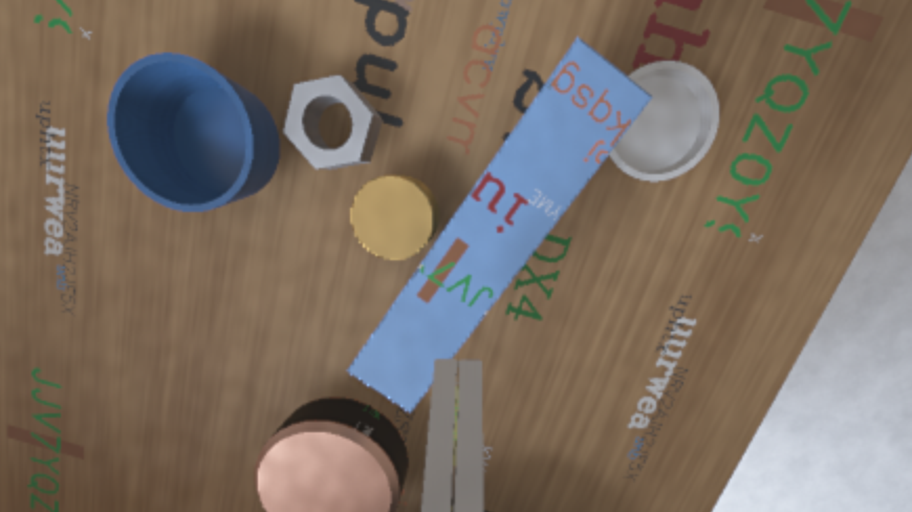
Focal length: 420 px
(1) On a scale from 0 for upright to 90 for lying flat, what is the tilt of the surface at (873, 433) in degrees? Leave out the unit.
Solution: 90
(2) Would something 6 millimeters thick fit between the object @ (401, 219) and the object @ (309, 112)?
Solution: yes
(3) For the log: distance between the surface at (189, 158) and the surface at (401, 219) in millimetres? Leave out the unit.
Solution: 124
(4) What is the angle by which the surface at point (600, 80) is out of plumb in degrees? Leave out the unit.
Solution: 90
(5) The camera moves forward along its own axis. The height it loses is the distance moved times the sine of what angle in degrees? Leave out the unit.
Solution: 78
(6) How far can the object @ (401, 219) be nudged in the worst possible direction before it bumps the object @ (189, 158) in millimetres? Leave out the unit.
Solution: 47
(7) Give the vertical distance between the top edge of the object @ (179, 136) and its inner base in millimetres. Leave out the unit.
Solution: 32
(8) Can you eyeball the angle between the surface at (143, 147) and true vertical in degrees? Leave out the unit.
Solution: 7
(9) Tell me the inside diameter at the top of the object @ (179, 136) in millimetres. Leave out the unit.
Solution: 62
